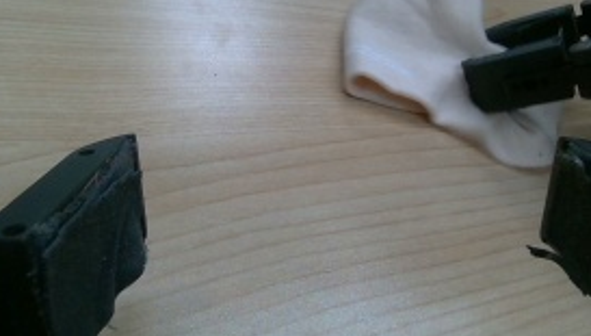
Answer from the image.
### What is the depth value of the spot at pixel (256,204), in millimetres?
Approx. 144 mm.

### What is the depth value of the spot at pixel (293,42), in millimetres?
Approx. 206 mm.

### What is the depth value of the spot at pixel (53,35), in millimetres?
Approx. 168 mm.

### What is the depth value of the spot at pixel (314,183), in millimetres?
Approx. 155 mm.

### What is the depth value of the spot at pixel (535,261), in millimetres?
Approx. 158 mm.

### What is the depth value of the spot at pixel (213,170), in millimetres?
Approx. 148 mm.

